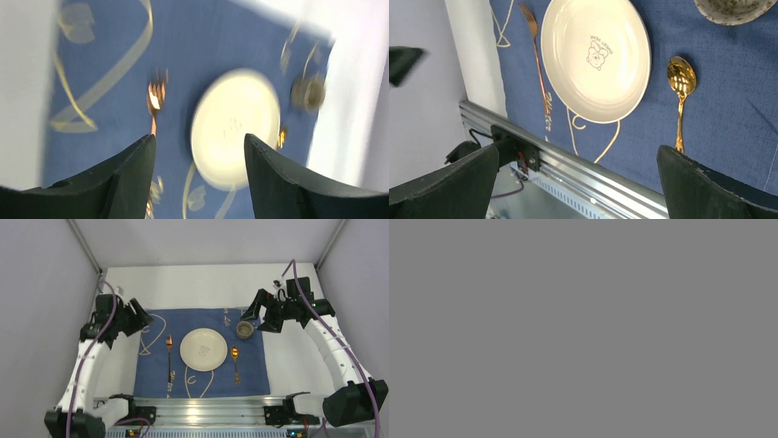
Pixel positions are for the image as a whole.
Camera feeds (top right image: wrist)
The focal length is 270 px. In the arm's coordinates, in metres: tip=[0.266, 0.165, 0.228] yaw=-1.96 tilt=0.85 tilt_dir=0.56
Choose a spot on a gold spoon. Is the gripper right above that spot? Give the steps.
Gold spoon: at (681, 93)
Going straight down, the gripper lands at: (708, 74)
Gap right in the image ≈ -0.027 m
Gap up in the image ≈ -0.029 m
Image right, in the arm's axes = (cos(yaw), sin(yaw)) = (cos(-1.96), sin(-1.96)) = (-0.379, -0.925)
Image up, in the arm's axes = (-sin(yaw), cos(yaw)) = (0.925, -0.379)
Move = gap right × image right + gap up × image up = -0.027 × (-0.379, -0.925) + (-0.029) × (0.925, -0.379) = (-0.017, 0.036) m
Target = tip + move = (0.266, 0.165) + (-0.017, 0.036) = (0.249, 0.201) m
Distance to move = √((-0.017)² + 0.036²) = 0.040 m
Lined up (within 0.02 m)? 0.040 ≥ 0.02, so no
